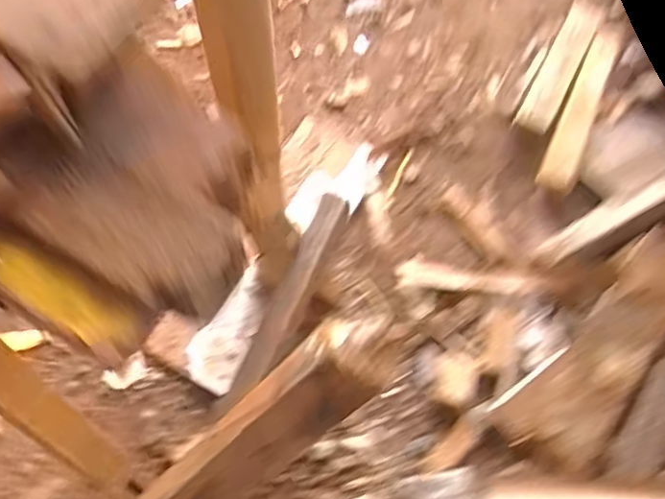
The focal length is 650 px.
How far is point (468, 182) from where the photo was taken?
1166 millimetres

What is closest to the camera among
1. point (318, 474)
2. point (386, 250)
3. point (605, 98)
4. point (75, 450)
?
point (75, 450)

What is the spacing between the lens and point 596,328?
1.00 meters

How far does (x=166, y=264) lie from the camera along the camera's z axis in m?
0.26

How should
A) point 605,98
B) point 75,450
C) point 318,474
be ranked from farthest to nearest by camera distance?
point 605,98 → point 318,474 → point 75,450

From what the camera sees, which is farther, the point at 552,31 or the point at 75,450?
the point at 552,31

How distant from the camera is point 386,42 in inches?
50.53

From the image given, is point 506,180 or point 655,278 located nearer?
point 655,278

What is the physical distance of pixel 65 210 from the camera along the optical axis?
25.5 cm

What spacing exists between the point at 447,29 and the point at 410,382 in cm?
70.6

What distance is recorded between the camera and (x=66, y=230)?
0.25 meters

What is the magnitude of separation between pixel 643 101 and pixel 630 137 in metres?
0.09

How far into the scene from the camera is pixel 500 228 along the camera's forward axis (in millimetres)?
1114

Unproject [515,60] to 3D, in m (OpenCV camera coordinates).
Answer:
(0.352, -0.362, 1.244)

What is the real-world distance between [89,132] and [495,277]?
869 millimetres

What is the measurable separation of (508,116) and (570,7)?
0.30 m

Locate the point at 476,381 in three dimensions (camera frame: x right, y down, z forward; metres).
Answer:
(0.222, 0.204, 1.004)

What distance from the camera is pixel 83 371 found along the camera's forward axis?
1.01 m

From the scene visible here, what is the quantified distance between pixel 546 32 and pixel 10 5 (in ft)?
3.87

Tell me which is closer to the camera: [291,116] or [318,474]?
[318,474]

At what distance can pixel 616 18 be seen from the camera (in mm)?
1295

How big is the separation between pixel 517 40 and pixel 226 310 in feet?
2.51

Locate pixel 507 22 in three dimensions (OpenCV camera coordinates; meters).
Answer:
(0.347, -0.451, 1.287)
